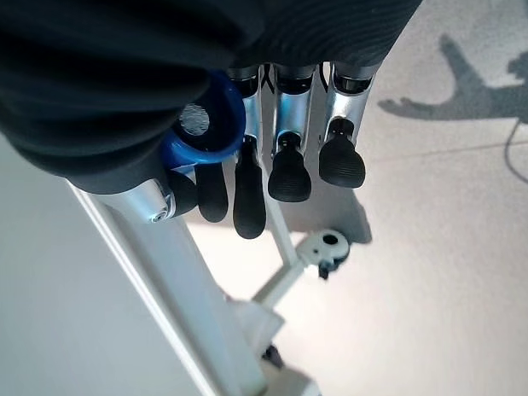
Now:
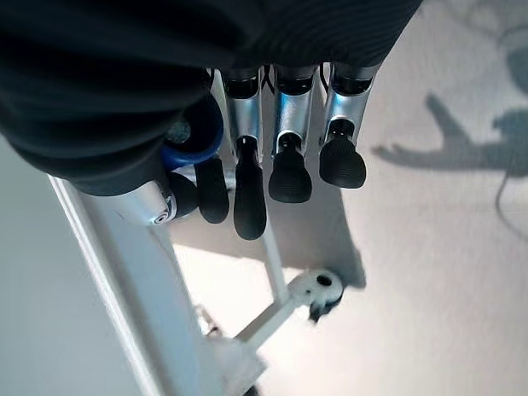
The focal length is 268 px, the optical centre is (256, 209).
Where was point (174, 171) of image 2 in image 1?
on the gripper
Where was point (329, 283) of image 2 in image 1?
[335, 242]
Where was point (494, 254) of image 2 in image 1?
[499, 199]
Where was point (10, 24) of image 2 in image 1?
on the gripper
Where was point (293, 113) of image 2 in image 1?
moved
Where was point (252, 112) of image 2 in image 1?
on the gripper
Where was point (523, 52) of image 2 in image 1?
out of view
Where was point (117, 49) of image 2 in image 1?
on the gripper
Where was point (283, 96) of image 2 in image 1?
on the gripper
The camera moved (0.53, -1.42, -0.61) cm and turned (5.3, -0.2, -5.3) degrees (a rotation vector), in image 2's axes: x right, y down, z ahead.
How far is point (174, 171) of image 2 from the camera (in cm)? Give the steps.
In image 1: it moves with the camera, so can't triangulate
Depth ~ 10.6 cm
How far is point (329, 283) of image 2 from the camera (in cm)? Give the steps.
In image 1: (335, 242)
Lens distortion: small
Corrected for the turn = (335, 242) rotated by (-5.3, 0.2, 5.3) degrees = (333, 275)
Parallax in y = 275 - 283 = -8 px, too small to triangulate
Depth ~ 68.4 cm
